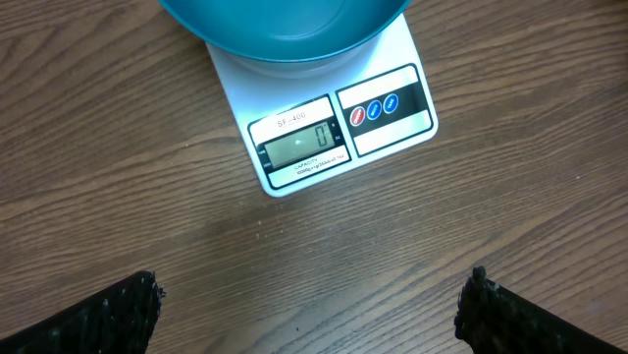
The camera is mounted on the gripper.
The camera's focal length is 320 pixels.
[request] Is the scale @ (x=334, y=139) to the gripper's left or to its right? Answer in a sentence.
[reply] With respect to the fingers, the scale @ (x=334, y=139) is located on the right.
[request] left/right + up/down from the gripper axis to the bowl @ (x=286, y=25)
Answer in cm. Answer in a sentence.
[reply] The sideways and vertical offset from the gripper's axis to the bowl @ (x=286, y=25) is 2 cm left and 7 cm up.
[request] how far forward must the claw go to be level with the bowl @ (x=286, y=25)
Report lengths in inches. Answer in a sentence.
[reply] Moving straight along its axis, the tool tip reaches the level of the bowl @ (x=286, y=25) after 8 in.
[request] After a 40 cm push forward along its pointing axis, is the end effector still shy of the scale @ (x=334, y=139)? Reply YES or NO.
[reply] NO
